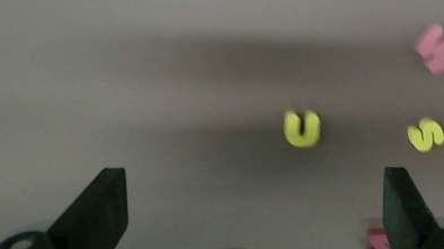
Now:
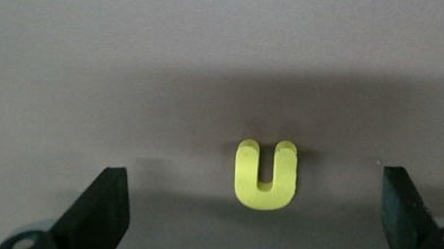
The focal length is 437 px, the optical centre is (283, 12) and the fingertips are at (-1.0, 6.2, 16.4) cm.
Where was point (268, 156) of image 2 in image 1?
[302, 118]
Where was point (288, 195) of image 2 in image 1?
[315, 139]
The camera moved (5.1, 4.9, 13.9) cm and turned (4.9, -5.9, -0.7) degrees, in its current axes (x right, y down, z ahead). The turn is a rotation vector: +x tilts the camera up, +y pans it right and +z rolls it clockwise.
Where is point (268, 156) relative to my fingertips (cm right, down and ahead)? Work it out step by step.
Same point in image 1: (302, 118)
Lens distortion: small
Without the rotation = (302, 118) rotated by (-4.9, 5.9, 0.7) degrees = (347, 160)
Shift in x = 347 − 268 = 79 px
Pixels from centre = 347 − 283 = 64 px
Depth = (focal length × move right − pixels from centre × move ahead) ÷ shift = (437 × 5.1 − 64 × 13.9) ÷ 79 = (2228.7 − 889.6) ÷ 79 = 1339.1 ÷ 79 = 17.0 cm
Right of the camera = (x − centre x) × depth ÷ focal length = (268 − 283) × 17.0 ÷ 437 = -0.6 cm
Down from the camera = (y − centre y) × depth ÷ focal length = (156 − 12) × 17.0 ÷ 437 = 5.6 cm
From the fingertips = (right, down, depth) − fingertips = (-0.6, 5.6, 17.0) − (-1.0, 6.2, 16.4) = (0.4, -0.6, 0.6) cm
Would the fingertips close on that exact spot? maybe
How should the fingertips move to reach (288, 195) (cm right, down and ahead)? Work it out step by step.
Same point in image 1: (315, 139)
Lens distortion: small
Without the rotation = (315, 139) rotated by (-4.9, 5.9, 0.7) degrees = (361, 183)
Shift in x = 361 − 288 = 73 px
Pixels from centre = 361 − 283 = 78 px
Depth = (focal length × move right − pixels from centre × move ahead) ÷ shift = (437 × 5.1 − 78 × 13.9) ÷ 73 = (2228.7 − 1084.2) ÷ 73 = 1144.5 ÷ 73 = 15.7 cm
Right of the camera = (x − centre x) × depth ÷ focal length = (288 − 283) × 15.7 ÷ 437 = 0.2 cm
Down from the camera = (y − centre y) × depth ÷ focal length = (195 − 12) × 15.7 ÷ 437 = 6.6 cm
From the fingertips = (right, down, depth) − fingertips = (0.2, 6.6, 15.7) − (-1.0, 6.2, 16.4) = (1.2, 0.4, -0.7) cm
Would the fingertips close on that exact spot? yes
